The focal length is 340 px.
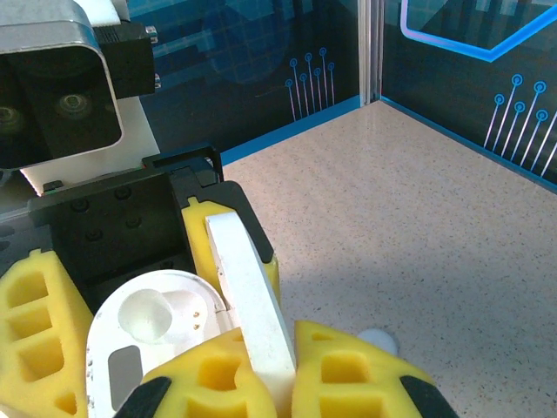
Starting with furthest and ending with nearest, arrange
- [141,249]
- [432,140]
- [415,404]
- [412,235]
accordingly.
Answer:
[432,140]
[412,235]
[141,249]
[415,404]

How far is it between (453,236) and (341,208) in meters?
0.174

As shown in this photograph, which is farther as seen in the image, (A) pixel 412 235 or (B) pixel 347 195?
(B) pixel 347 195

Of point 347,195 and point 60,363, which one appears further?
point 347,195

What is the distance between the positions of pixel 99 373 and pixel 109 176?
86 mm

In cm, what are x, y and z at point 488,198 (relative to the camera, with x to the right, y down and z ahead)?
(32.9, -2.3, 53.1)

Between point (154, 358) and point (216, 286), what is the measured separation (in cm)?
2.9

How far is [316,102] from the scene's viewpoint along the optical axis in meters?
0.818

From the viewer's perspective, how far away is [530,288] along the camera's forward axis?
0.416m

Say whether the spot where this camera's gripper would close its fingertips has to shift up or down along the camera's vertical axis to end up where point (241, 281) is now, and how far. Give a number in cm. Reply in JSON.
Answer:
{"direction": "up", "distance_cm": 2.0}

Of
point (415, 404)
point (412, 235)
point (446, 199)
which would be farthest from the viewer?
point (446, 199)

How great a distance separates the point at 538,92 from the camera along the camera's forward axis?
512 mm

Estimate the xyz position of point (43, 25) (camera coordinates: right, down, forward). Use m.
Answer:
(-0.061, -0.048, 0.087)

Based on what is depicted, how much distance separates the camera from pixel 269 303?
68mm

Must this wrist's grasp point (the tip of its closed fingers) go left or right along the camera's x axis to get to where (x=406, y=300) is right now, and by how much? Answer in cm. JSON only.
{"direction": "right", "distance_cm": 16.0}

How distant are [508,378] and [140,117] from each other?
42.1 cm

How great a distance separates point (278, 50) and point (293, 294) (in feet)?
1.665

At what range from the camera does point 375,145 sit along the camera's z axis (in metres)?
0.681

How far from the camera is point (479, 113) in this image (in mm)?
619

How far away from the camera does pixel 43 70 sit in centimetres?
8.7

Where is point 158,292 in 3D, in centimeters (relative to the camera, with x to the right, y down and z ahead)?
(-3.6, 2.4, 10.2)

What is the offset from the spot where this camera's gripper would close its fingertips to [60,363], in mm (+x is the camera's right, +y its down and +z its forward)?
(-64, 8, 3)

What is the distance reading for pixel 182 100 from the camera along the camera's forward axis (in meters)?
0.675

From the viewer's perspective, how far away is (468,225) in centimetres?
50.1

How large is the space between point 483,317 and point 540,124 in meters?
0.336

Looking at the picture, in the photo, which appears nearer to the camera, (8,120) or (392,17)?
(8,120)

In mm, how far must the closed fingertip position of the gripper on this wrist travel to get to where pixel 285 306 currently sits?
377
